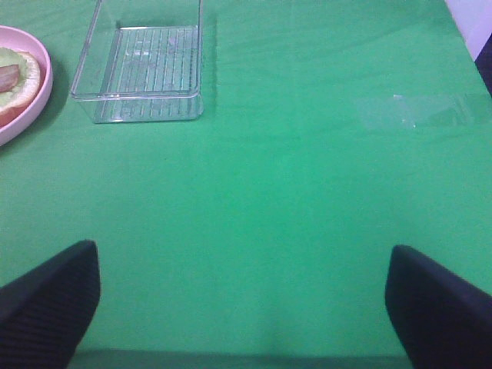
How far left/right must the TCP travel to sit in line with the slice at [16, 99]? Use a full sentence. The lateral move that lines the hand up with the slice at [16, 99] is 0.243 metres left.
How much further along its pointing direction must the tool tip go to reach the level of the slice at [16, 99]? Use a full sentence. Counting only the direction the gripper points, the slice at [16, 99] is ahead of the jaw tips by 0.327 metres.
